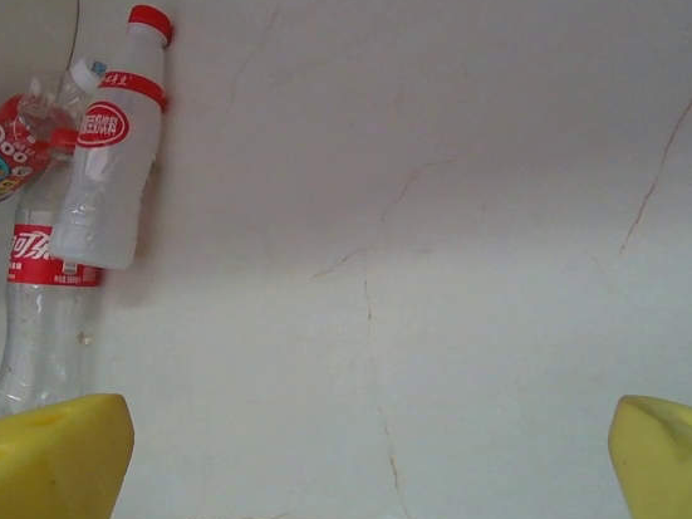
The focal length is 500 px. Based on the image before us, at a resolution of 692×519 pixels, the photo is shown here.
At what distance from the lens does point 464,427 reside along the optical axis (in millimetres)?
221

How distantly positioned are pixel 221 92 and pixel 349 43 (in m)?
0.114

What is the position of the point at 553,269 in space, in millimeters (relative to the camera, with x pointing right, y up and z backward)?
(87, -4, -203)

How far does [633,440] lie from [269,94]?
0.955 feet

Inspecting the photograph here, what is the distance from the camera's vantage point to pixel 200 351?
0.337 m

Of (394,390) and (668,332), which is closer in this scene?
(668,332)

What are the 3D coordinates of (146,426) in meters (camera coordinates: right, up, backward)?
(-0.145, -0.121, -0.366)

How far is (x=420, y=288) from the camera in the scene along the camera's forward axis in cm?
24.1

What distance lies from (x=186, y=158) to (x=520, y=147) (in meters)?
0.250

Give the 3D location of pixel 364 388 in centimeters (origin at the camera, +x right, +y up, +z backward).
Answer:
(1.0, -6.6, -25.5)

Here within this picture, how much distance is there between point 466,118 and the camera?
0.233 metres

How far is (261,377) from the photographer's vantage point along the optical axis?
300 millimetres

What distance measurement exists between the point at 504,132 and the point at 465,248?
0.056 meters

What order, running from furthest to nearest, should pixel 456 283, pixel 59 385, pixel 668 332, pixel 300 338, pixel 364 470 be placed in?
1. pixel 59 385
2. pixel 300 338
3. pixel 364 470
4. pixel 456 283
5. pixel 668 332

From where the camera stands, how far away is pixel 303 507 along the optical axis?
0.893 ft

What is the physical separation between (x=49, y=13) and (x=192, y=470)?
454 millimetres

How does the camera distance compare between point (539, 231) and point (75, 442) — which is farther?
point (539, 231)

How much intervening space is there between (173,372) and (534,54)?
0.988 feet

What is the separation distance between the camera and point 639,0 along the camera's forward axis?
0.191m

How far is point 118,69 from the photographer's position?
1.202ft

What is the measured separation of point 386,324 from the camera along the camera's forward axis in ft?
0.822

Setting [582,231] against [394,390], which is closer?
[582,231]

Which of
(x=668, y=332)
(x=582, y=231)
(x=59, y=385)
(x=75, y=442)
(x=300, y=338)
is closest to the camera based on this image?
(x=75, y=442)
